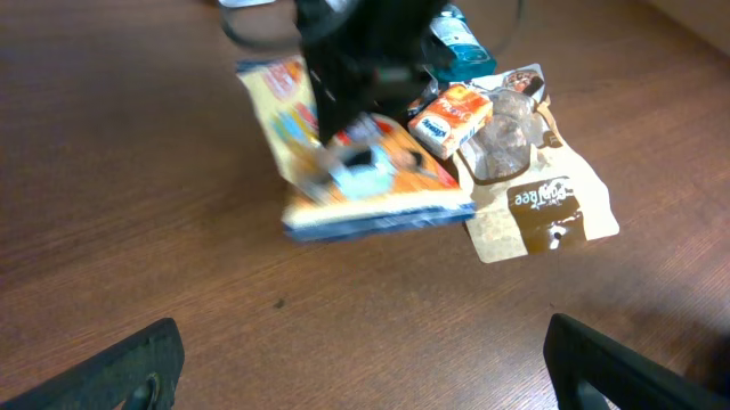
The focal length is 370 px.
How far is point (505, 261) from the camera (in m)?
0.342
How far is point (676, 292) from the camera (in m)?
0.364
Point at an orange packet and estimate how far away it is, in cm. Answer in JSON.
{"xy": [457, 114], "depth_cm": 37.5}
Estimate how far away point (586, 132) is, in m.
0.477
